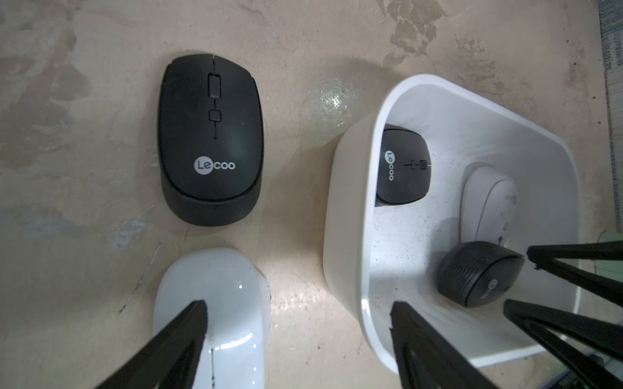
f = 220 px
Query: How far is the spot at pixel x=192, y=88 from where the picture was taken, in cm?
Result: 11.9
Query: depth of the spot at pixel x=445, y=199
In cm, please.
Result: 22.3
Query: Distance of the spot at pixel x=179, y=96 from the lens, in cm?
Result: 11.7
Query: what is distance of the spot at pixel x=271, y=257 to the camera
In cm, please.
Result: 15.4
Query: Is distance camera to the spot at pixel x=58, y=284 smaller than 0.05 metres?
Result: no
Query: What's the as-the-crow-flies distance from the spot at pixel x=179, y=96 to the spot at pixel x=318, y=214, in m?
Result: 0.114
